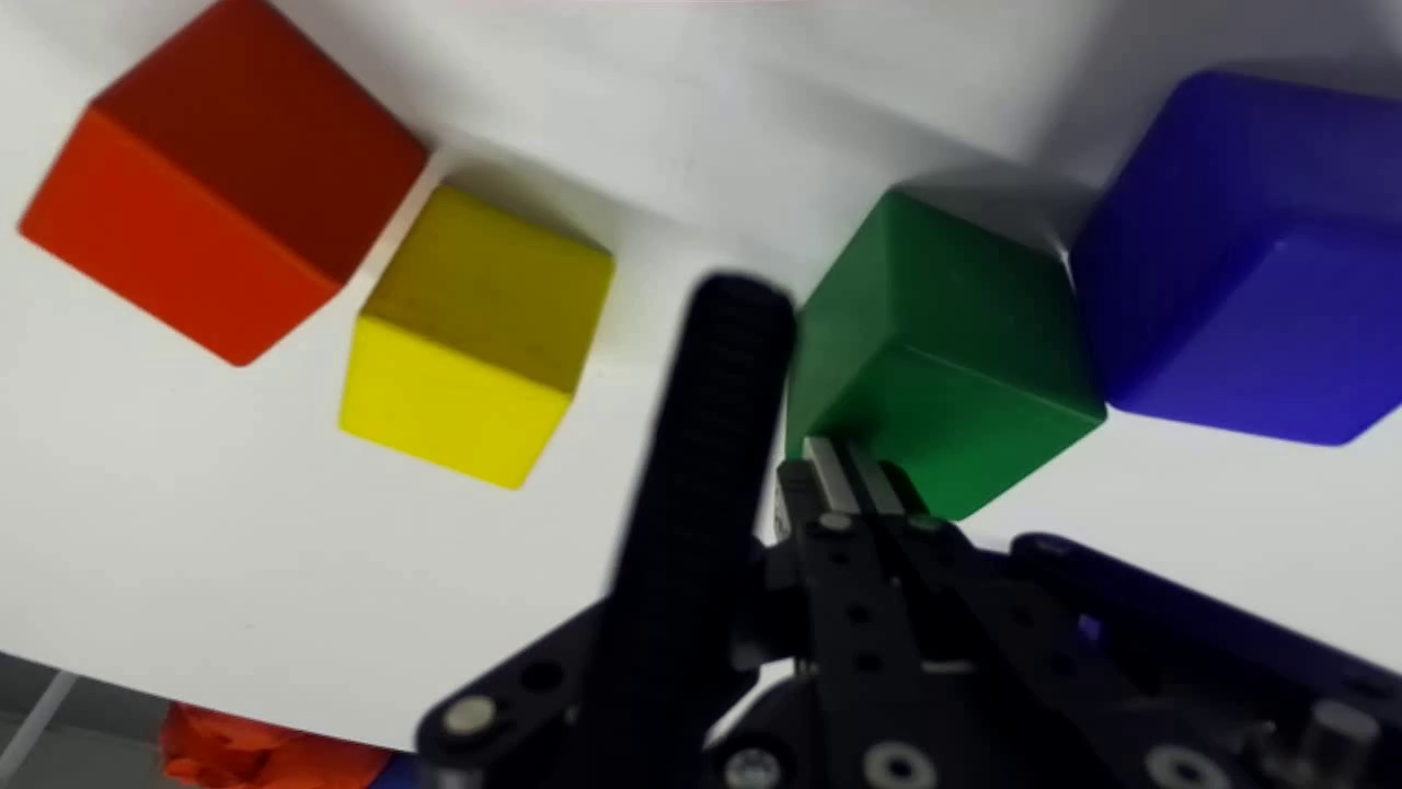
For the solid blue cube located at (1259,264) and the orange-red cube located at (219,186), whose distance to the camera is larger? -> the orange-red cube
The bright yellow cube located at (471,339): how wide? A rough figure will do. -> 5 centimeters
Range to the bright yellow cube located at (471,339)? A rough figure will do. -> 17 centimeters
